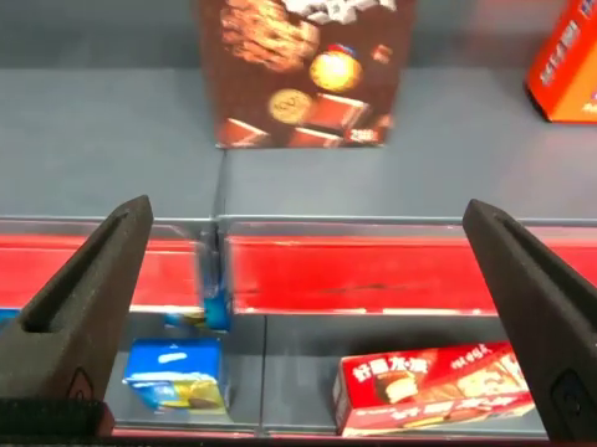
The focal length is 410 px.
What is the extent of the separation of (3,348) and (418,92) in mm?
264

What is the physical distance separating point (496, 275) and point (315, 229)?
113mm

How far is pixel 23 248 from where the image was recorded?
0.198 m

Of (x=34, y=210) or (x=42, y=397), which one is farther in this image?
(x=34, y=210)

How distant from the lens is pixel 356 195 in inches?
8.60

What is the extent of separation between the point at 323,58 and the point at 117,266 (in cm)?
15.0

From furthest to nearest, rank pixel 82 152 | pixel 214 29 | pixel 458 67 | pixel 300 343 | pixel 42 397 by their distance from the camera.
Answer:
pixel 300 343 → pixel 458 67 → pixel 82 152 → pixel 214 29 → pixel 42 397

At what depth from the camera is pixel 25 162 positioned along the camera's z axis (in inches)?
8.75

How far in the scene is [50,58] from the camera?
0.276 meters

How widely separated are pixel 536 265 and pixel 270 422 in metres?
0.501

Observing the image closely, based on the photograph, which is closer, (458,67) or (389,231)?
(389,231)

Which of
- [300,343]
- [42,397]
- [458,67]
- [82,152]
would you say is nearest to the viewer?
[42,397]

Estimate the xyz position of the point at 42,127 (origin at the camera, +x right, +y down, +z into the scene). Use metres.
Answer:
(-0.155, -0.058, 0.239)

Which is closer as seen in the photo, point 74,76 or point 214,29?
point 214,29

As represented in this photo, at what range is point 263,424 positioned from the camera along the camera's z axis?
520 millimetres

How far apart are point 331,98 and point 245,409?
450 millimetres

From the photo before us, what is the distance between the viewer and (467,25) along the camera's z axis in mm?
321

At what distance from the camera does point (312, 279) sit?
0.226 metres

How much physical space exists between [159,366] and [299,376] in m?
0.203

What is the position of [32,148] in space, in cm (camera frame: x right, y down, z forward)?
(-15.4, -4.4, 22.9)

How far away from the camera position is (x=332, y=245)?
214mm

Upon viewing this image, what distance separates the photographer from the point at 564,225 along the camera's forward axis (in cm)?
21.2

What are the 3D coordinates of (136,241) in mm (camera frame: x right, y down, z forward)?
(-44, 5, 107)
